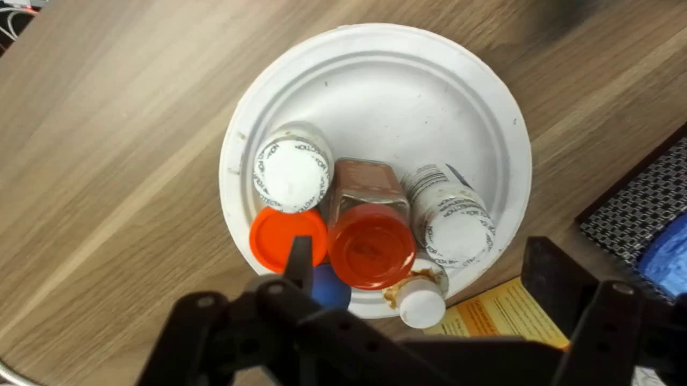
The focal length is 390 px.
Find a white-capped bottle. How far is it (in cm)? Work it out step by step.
Pixel: (294, 158)
Edges: (257, 154), (332, 179)
Apparent size = sqrt((332 - 257)^2 + (179 - 154)^2) = 79 px
Physical size ≈ 3.8 cm
Depth = focal length * physical size / apparent size = 390 * 3.8 / 79 = 18.8 cm
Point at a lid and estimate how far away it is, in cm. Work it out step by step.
Pixel: (371, 235)
Edges: (358, 205), (383, 287)
Apparent size = sqrt((383 - 358)^2 + (287 - 205)^2) = 86 px
Physical size ≈ 4.6 cm
Depth = focal length * physical size / apparent size = 390 * 4.6 / 86 = 20.9 cm
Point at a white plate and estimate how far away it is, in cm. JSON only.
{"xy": [409, 105], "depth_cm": 27.5}
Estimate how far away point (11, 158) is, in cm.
28.4
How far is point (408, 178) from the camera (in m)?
0.282
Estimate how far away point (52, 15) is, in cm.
25.1
